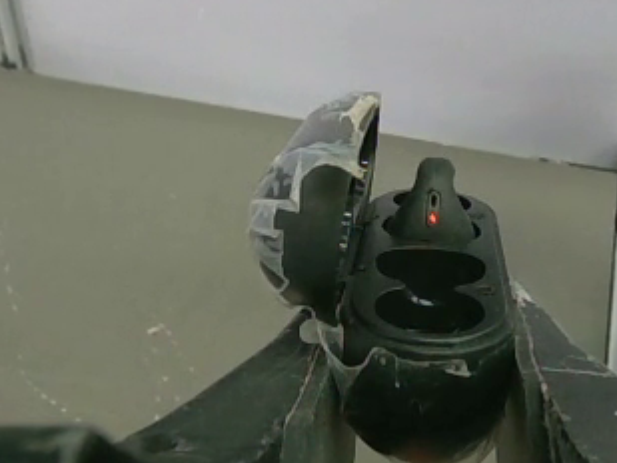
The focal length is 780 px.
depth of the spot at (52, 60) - 98.8 cm
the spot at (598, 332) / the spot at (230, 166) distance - 37.1 cm
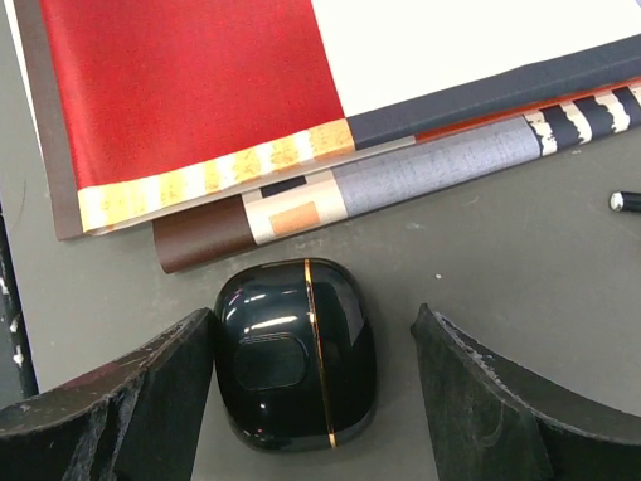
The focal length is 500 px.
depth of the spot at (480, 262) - 15.2 cm
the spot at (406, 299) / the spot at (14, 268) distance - 12.5 cm
